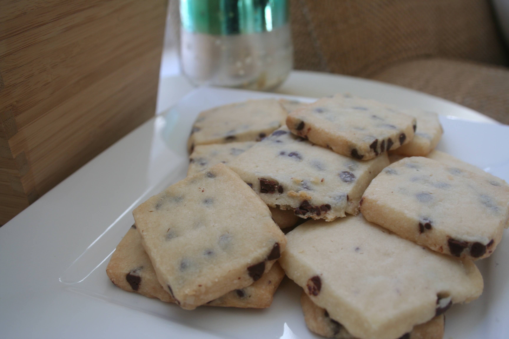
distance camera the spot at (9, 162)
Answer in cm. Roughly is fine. Its depth is about 20 centimetres.
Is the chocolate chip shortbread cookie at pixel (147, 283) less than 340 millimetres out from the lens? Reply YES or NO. YES
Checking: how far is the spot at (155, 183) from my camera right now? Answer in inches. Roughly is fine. 9 inches or so.
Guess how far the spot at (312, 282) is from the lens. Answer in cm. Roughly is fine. I'd estimate 17 centimetres.
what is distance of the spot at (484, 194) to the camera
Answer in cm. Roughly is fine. Its depth is about 19 centimetres.
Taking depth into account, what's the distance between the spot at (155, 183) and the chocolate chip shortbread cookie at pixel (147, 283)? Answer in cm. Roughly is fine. Somewhere around 7 centimetres.
